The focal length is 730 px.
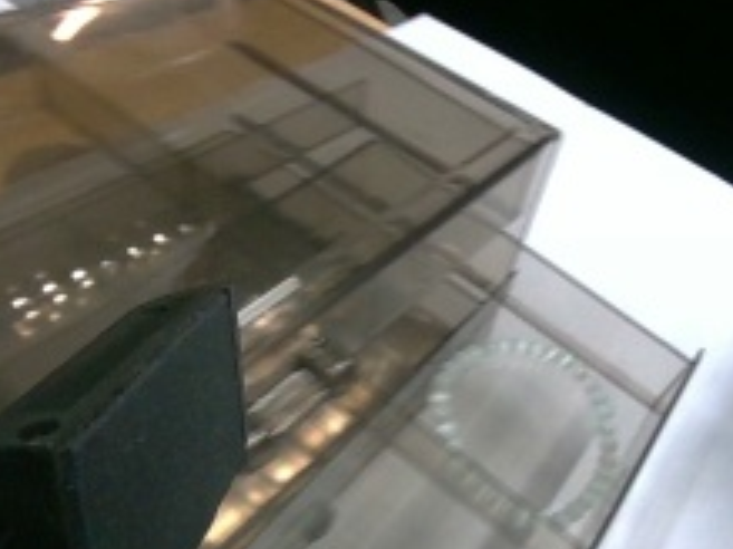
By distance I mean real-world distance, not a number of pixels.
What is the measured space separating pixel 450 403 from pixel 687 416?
99 mm

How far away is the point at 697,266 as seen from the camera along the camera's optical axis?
1.123 feet

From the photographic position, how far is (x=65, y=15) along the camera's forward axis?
0.760 feet

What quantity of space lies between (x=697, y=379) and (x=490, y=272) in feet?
0.405

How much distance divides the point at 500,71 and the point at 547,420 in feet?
0.836

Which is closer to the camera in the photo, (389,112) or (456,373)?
(389,112)

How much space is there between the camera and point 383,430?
240mm

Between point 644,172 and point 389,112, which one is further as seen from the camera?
point 644,172

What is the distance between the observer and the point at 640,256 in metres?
0.341

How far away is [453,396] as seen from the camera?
0.268 meters

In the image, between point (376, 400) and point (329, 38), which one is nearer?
point (376, 400)

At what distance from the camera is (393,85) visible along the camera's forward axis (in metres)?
0.242

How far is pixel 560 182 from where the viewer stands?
37.4 centimetres

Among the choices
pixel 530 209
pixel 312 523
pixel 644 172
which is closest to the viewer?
pixel 312 523

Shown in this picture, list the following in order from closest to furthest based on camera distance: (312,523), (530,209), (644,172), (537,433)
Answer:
(312,523) → (530,209) → (537,433) → (644,172)

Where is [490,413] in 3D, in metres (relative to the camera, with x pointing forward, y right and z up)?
(0.266, 0.046, -0.052)

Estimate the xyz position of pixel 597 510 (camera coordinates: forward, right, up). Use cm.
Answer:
(24.2, 8.1, -8.3)

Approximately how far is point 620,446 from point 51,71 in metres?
0.225

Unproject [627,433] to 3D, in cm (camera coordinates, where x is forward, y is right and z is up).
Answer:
(26.6, 10.0, -6.1)

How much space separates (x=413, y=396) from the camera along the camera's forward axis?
246 millimetres

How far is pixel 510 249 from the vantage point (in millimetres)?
238

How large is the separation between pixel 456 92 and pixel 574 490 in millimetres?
142

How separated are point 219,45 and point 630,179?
0.231m
